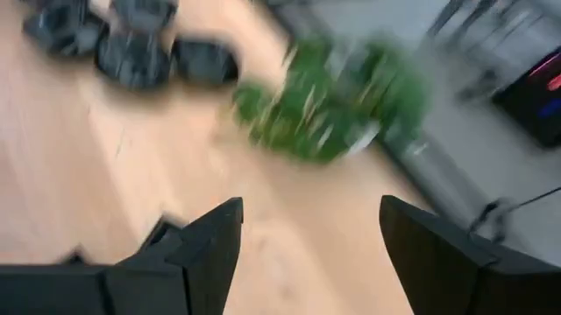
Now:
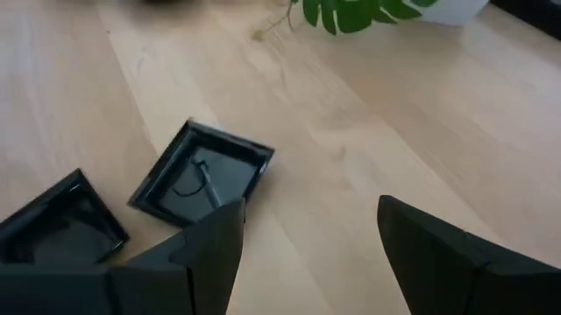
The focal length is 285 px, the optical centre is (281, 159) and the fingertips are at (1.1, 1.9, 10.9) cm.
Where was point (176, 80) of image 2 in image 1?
[151, 172]
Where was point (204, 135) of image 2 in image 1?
[176, 229]
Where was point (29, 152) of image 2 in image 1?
[18, 225]
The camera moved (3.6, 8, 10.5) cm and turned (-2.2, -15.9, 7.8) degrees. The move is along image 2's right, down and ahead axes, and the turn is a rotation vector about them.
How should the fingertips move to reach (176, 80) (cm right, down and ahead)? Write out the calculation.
Match in image 1: (151, 172)
Lens distortion: small
Corrected for the turn = (151, 172) rotated by (2.2, 15.9, -7.8) degrees = (240, 171)
Disparity in y = 171 - 80 = 91 px
Pixels from centre = 171 - 159 = 12 px
Depth = (focal length * move down - pixels from centre * move ahead) / disparity = (285 * 8 - 12 * 10.5) / 91 = (2280 - 126) / 91 = 2154 / 91 = 23.7 cm
Right of the camera = (x - centre x) * depth / focal length = (176 - 281) * 23.7 / 285 = -8.7 cm
Down from the camera = (y - centre y) * depth / focal length = (80 - 159) * 23.7 / 285 = -6.6 cm
Offset = (right, down, depth) - fingertips = (-8.7, -6.6, 23.7) - (1.1, 1.9, 10.9) = (-9.8, -8.5, 12.8) cm
Between the fingers? no
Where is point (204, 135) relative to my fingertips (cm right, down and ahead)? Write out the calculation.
Match in image 1: (176, 229)
Lens distortion: small
Corrected for the turn = (176, 229) rotated by (2.2, 15.9, -7.8) degrees = (269, 222)
Disparity in y = 222 - 135 = 87 px
Pixels from centre = 222 - 159 = 63 px
Depth = (focal length * move down - pixels from centre * move ahead) / disparity = (285 * 8 - 63 * 10.5) / 87 = (2280 - 661.5) / 87 = 1618.5 / 87 = 18.6 cm
Right of the camera = (x - centre x) * depth / focal length = (204 - 281) * 18.6 / 285 = -5.0 cm
Down from the camera = (y - centre y) * depth / focal length = (135 - 159) * 18.6 / 285 = -1.6 cm
Offset = (right, down, depth) - fingertips = (-5.0, -1.6, 18.6) - (1.1, 1.9, 10.9) = (-6.1, -3.5, 7.7) cm
Between the fingers? no
